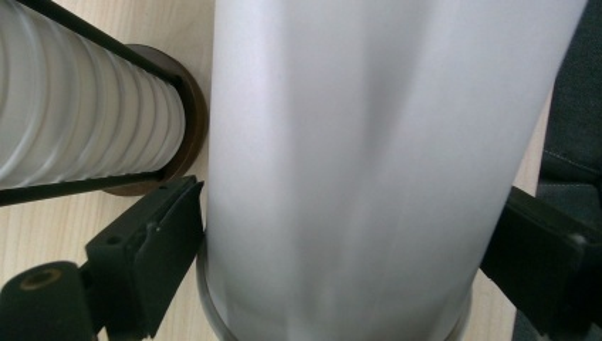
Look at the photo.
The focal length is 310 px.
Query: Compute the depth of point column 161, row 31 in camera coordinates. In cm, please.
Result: 22.5 cm
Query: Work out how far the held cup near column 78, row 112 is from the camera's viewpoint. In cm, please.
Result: 13.0 cm
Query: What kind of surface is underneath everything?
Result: A light, wood-grain surface
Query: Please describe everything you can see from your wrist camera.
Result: A large, smooth, pale grey object fills the middle of the view, with a black gripper finger on either side of it. To the left is a whitish ribbed cylinder with dark bars alongside it and a round brown base. They are over a light wood-grain surface, and there is dark fabric along the right edge.
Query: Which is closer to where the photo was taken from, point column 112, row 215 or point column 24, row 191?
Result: Point column 24, row 191
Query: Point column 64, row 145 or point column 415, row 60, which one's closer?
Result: Point column 415, row 60
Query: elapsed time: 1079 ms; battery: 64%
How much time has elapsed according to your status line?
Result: The elapsed time is 1079 ms.
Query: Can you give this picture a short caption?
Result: A pale grey, smooth-sided object sits between two black gripper fingers above a wooden surface.
